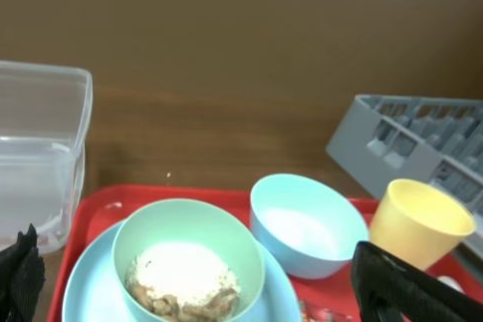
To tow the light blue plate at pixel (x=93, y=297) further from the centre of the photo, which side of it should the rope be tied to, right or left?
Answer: Left
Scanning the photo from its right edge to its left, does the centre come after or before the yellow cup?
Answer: After
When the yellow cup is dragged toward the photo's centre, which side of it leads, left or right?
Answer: Left
